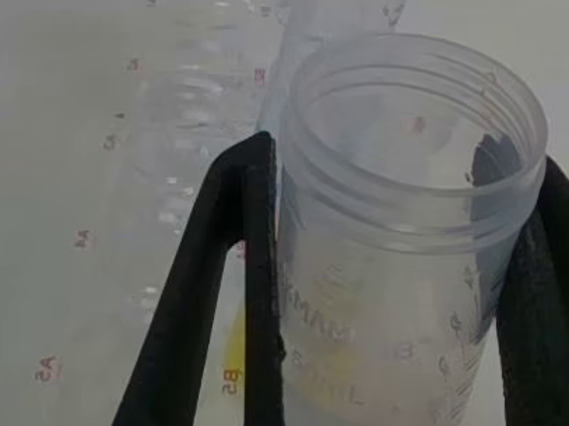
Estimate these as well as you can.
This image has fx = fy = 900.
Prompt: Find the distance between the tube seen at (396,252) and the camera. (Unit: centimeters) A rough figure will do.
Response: 11cm

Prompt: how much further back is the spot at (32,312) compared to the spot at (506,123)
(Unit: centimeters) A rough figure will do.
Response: 17cm

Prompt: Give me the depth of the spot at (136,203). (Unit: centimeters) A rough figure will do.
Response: 33cm

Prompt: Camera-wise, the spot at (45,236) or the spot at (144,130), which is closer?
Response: the spot at (45,236)

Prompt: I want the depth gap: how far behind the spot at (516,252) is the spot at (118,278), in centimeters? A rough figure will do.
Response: 19cm

